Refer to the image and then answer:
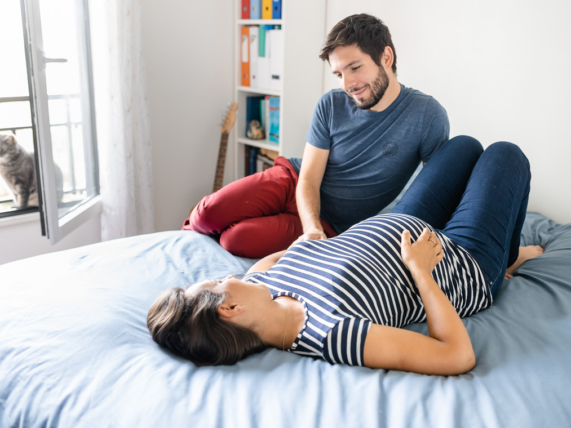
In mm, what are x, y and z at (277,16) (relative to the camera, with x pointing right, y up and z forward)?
(-44, 1034, 2494)

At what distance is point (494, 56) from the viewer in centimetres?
201

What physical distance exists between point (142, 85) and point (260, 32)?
0.72 metres

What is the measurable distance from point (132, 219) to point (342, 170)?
117 cm

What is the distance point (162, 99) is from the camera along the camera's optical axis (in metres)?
2.62

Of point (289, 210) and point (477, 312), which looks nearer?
point (477, 312)

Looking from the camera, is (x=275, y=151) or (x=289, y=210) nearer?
(x=289, y=210)

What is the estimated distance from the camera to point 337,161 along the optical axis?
1.83 meters

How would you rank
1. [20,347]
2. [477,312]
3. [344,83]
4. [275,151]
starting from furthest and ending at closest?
[275,151]
[344,83]
[477,312]
[20,347]

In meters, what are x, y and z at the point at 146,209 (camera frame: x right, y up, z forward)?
(-0.73, 0.02, 2.50)

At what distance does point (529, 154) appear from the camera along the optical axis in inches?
79.2

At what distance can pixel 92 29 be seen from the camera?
2173mm

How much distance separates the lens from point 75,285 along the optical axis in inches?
47.0

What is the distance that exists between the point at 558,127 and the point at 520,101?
0.18 meters

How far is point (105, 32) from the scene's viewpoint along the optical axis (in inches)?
84.2

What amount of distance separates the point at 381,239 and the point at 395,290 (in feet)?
0.45

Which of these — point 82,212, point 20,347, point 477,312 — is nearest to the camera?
point 20,347

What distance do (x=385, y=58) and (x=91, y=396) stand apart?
1.38 metres

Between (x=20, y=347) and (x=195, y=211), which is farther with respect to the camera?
(x=195, y=211)

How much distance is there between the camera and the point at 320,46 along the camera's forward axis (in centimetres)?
263

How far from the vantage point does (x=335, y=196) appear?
1.84 m

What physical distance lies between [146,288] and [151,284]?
0.08ft

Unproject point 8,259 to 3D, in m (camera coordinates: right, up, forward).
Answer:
(-1.32, -0.22, 2.27)
